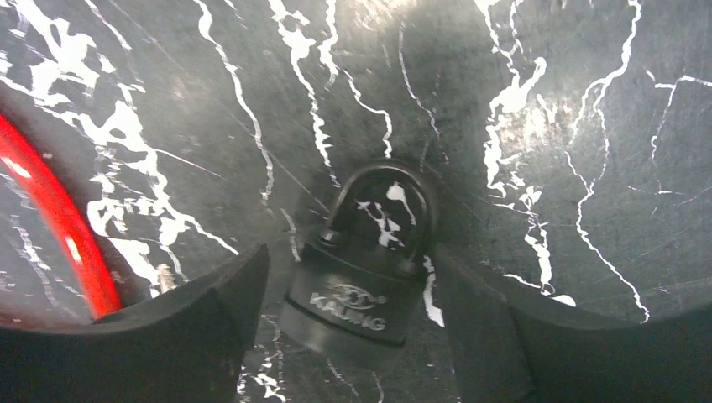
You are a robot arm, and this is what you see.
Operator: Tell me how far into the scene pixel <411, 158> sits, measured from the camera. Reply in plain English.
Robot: From the viewpoint of this photo, pixel <411, 158> is 145 mm away.
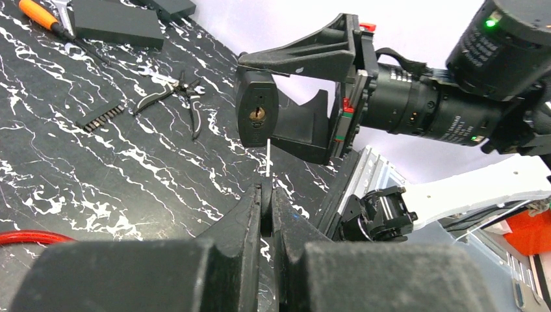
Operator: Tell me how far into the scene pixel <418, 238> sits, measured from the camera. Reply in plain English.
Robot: From the viewpoint of this photo, pixel <418, 238> is 643 mm away.
